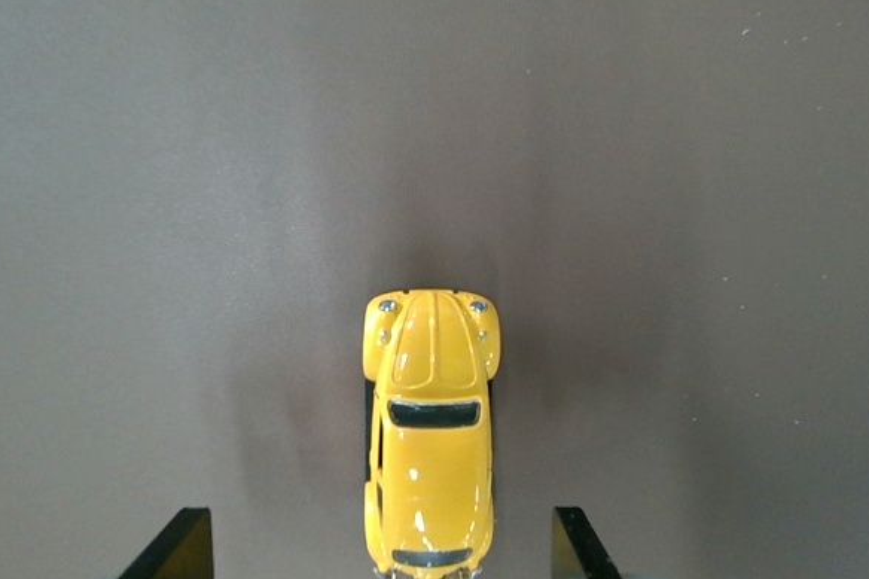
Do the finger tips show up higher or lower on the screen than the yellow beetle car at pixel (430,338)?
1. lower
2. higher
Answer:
1
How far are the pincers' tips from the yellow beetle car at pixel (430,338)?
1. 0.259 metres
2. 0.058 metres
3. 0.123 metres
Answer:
2
